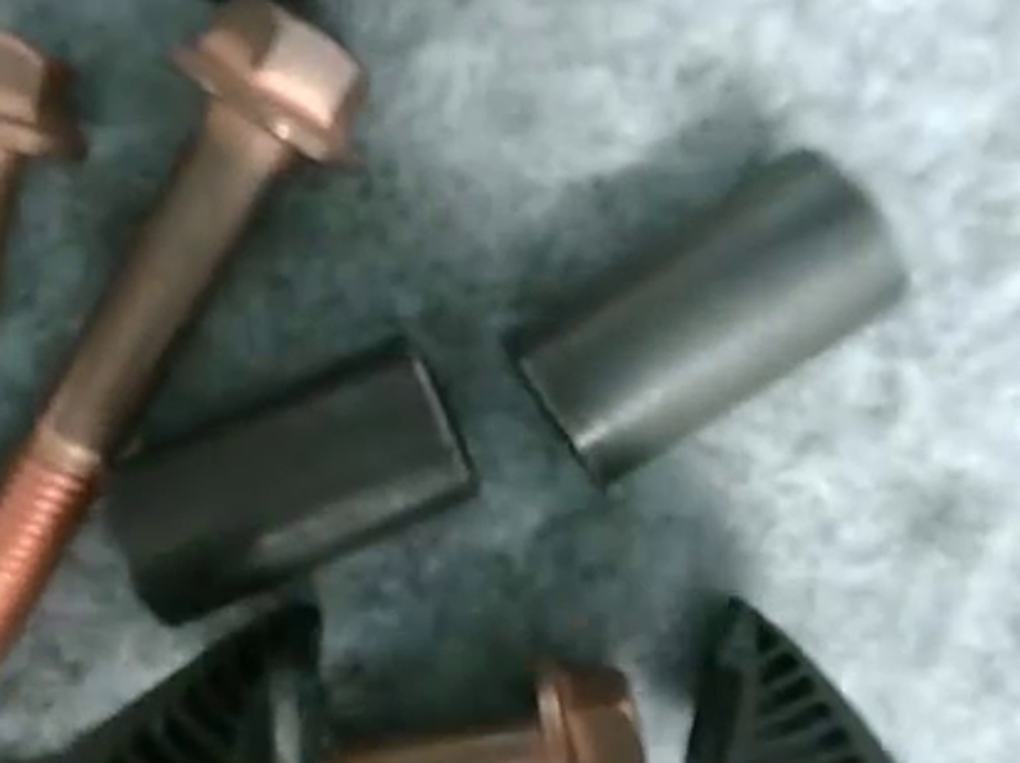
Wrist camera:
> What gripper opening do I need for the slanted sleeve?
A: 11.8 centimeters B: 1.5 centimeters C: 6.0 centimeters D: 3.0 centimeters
B
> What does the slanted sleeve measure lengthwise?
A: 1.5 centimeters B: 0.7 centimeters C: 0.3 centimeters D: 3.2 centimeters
D
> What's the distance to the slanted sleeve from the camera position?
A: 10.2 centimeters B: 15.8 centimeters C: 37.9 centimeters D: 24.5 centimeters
A
